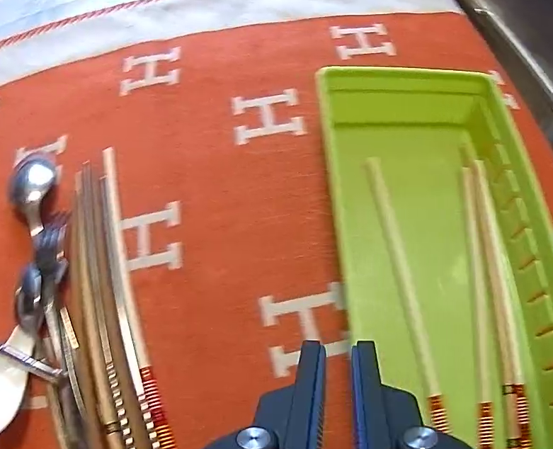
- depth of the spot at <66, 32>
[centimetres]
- 36.0 centimetres
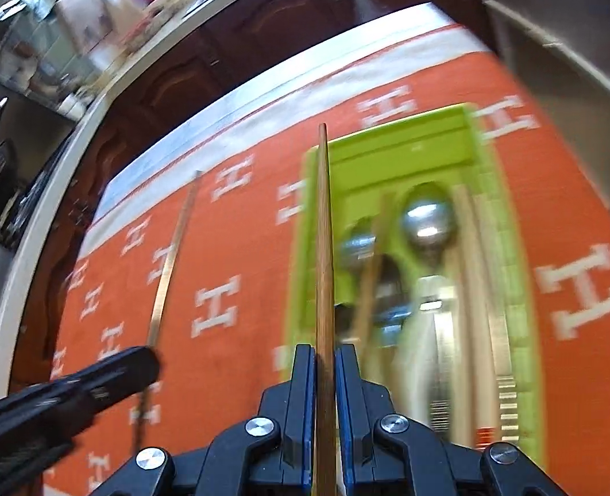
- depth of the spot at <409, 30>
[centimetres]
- 36.9 centimetres
